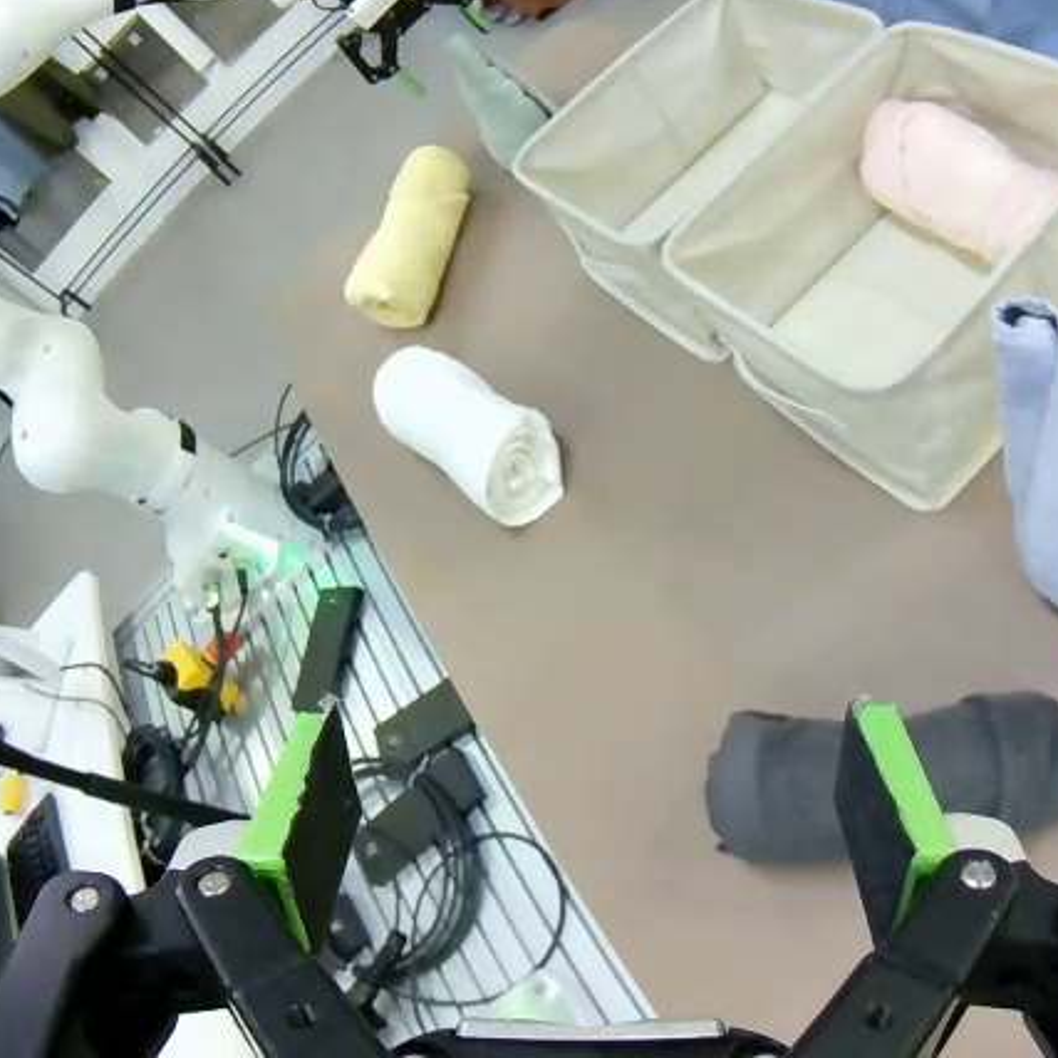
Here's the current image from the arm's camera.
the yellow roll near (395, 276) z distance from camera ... 88.9 cm
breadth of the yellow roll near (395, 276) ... 8.1 cm
